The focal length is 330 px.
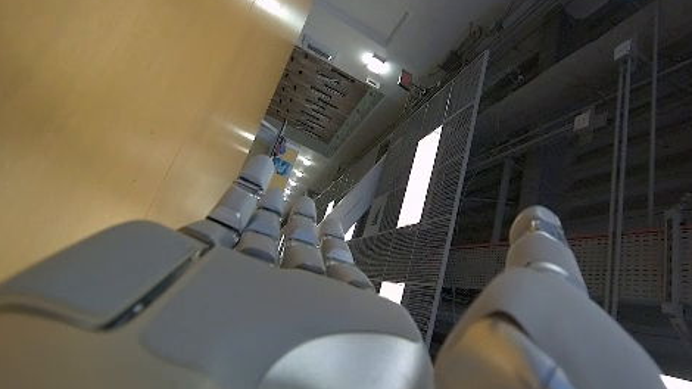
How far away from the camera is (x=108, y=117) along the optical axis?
0.274 m

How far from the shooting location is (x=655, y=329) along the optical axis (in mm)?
1436

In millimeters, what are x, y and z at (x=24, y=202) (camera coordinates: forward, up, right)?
(220, -5, -201)

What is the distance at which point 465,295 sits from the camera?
286.6cm

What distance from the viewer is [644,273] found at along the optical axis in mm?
1503

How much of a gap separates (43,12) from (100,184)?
16.3 cm

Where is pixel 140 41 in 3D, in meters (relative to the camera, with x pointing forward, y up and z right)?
(0.274, 0.113, -0.164)

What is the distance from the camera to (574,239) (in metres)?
1.900

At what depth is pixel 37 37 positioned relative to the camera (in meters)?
0.178

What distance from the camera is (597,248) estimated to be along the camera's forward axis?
5.769ft

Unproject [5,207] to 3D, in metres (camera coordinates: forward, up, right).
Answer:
(0.205, -0.007, -0.198)

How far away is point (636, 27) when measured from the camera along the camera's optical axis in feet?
7.363

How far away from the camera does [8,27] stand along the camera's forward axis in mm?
161

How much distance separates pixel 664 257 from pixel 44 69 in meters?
2.076
